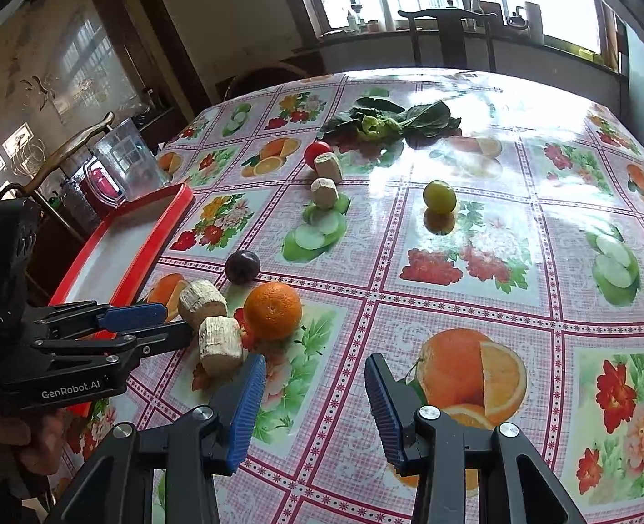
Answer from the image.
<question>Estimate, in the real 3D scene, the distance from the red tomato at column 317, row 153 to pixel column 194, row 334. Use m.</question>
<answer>0.205</answer>
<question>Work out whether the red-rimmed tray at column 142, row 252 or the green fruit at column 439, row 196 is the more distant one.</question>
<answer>red-rimmed tray</answer>
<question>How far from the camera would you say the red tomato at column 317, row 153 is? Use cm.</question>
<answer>27.2</answer>
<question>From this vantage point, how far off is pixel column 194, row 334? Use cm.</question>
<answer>19.1</answer>
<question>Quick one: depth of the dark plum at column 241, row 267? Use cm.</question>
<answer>20.1</answer>
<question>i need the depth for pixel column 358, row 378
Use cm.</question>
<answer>14.2</answer>
